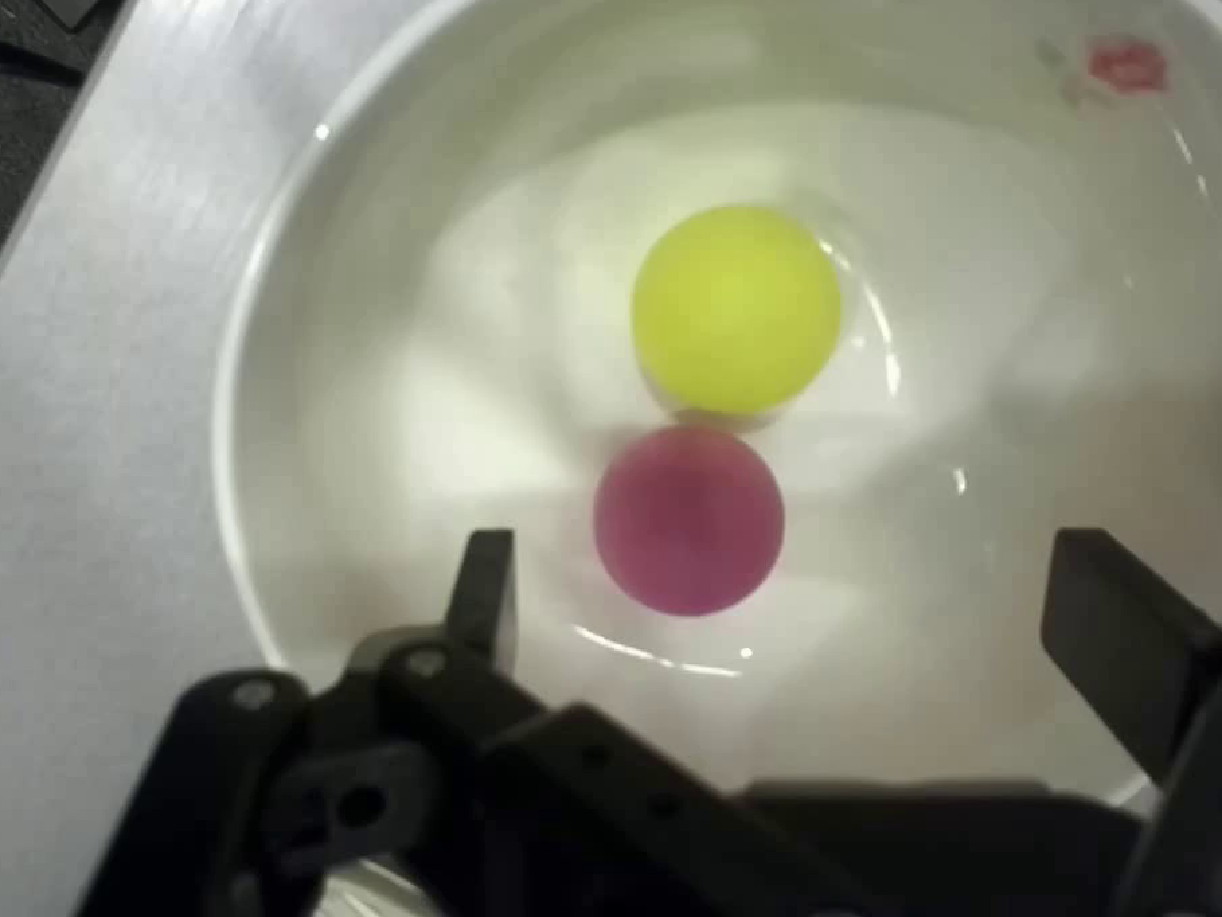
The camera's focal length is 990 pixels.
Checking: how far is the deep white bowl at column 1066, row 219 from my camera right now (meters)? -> Roughly 0.179 m.
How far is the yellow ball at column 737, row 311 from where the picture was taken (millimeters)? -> 173 mm.
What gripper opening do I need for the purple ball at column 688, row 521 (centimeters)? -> It measures about 3.9 cm.
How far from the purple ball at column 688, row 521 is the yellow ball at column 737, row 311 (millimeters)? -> Best guess: 47 mm.
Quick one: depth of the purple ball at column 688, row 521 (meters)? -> About 0.198 m.
